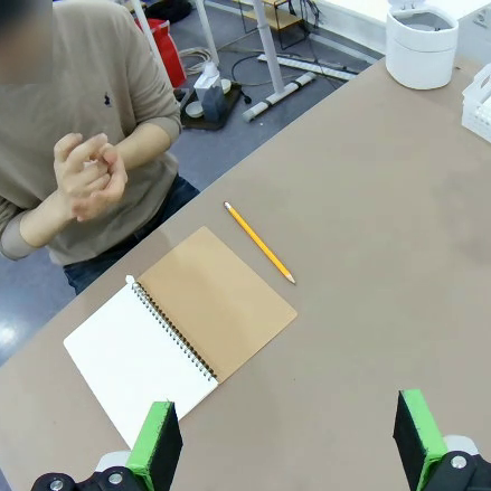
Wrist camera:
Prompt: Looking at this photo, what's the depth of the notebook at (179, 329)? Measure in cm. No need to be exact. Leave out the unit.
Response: 55

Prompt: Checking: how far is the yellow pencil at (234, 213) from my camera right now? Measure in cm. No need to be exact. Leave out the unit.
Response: 61

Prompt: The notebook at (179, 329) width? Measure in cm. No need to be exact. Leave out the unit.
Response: 28

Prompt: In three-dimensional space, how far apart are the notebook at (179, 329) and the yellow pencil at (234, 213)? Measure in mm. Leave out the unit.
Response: 196

